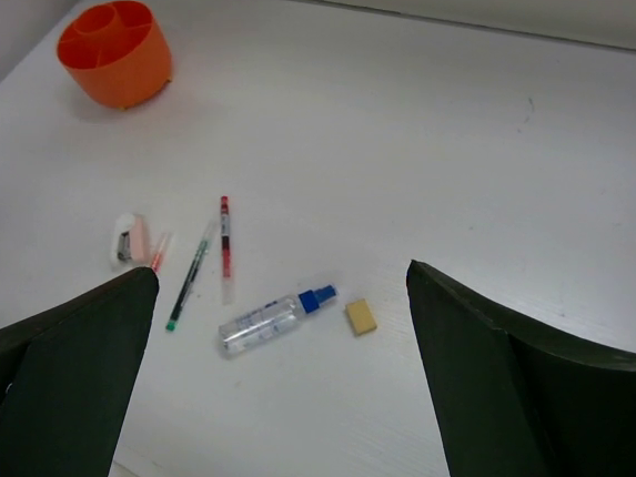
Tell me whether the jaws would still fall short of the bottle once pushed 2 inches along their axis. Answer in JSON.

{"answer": true}

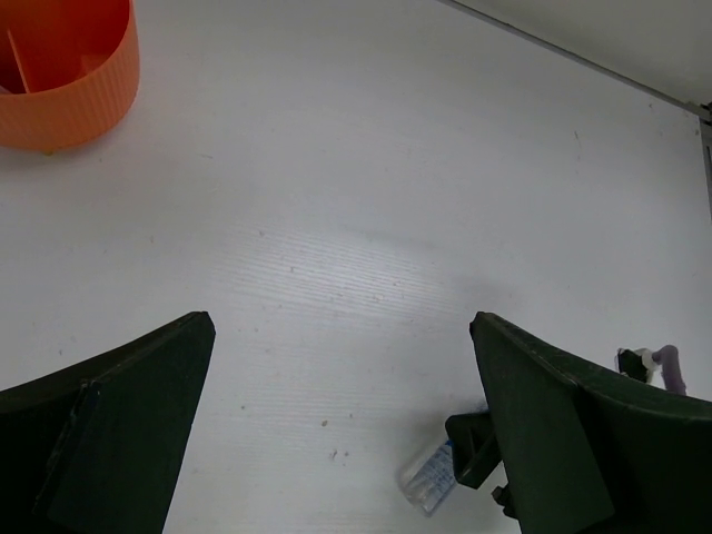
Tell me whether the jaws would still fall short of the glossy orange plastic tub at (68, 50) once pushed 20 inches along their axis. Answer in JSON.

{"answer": false}

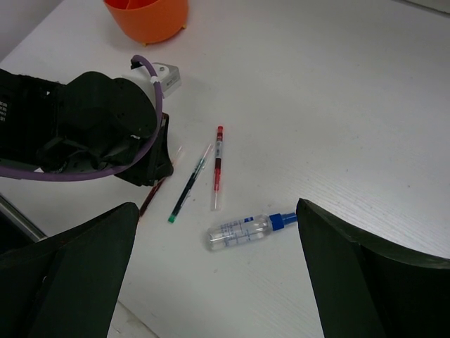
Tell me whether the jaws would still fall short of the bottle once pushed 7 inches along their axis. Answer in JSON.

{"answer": false}

